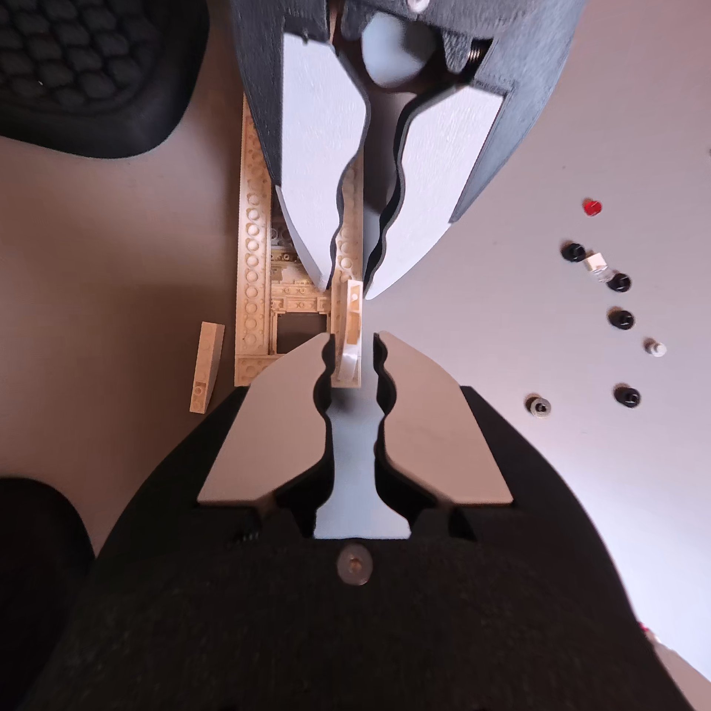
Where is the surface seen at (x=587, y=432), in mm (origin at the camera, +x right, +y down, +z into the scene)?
(128, 43, 165)

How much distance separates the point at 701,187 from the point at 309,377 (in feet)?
0.817

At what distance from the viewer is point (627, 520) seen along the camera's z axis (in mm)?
162

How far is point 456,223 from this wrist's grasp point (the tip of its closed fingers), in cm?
9.3

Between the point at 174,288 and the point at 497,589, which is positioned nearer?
the point at 497,589

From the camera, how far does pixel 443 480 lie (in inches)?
2.63

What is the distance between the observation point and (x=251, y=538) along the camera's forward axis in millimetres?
62

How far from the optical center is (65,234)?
17.0cm

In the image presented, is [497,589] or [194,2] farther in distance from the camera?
[194,2]

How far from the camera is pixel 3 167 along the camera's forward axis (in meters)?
0.171

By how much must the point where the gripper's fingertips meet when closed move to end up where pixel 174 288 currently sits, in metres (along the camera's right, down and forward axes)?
(-0.102, -0.030, 0.024)

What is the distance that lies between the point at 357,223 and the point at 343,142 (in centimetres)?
5.5

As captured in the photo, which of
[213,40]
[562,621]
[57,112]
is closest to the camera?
[562,621]

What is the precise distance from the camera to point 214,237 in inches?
6.70

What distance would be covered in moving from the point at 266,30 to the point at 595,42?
213 millimetres

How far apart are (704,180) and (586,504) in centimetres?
19.7

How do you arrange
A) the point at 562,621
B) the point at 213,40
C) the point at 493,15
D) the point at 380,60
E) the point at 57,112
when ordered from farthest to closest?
the point at 213,40 > the point at 57,112 > the point at 380,60 > the point at 493,15 > the point at 562,621

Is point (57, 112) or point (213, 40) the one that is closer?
point (57, 112)

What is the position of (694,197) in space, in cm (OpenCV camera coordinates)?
(19.5, -9.0, 17.1)

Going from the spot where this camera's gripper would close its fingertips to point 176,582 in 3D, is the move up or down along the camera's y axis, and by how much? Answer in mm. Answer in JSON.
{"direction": "down", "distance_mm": 45}

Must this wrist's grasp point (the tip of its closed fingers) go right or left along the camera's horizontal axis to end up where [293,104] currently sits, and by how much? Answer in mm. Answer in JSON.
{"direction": "left", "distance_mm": 19}

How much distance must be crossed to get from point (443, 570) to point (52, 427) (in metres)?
0.214

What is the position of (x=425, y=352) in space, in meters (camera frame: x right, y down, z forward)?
(0.039, -0.002, 0.167)

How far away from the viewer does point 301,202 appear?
4.57 inches

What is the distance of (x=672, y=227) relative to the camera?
170mm

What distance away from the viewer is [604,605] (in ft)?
0.158

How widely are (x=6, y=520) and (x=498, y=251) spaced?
29.0 cm
